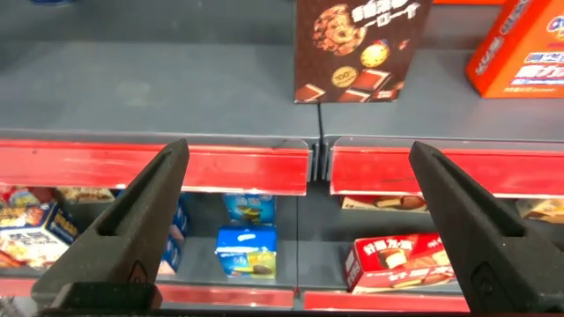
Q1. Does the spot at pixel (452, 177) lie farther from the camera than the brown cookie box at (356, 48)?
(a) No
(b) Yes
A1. (a) No

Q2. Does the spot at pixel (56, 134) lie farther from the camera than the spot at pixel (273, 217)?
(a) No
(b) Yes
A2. (a) No

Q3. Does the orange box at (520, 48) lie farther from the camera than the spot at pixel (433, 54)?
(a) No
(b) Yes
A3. (a) No

